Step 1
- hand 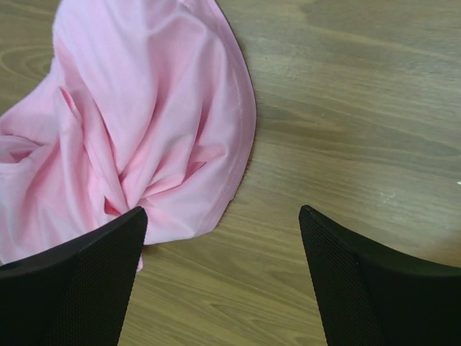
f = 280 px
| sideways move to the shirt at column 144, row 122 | left by 66 millimetres |
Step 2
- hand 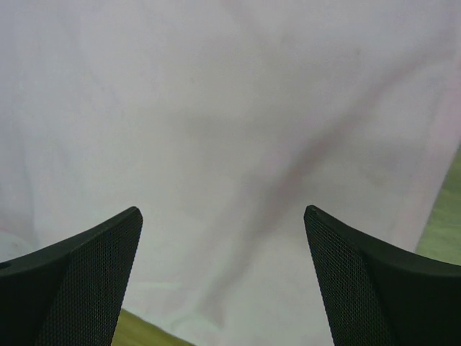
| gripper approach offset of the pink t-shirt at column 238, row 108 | 100 millimetres |
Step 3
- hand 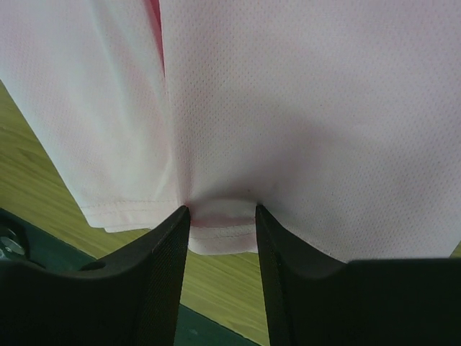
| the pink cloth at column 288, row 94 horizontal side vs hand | right |
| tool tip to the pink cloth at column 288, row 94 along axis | 21 millimetres |
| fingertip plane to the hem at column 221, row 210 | 7 millimetres |
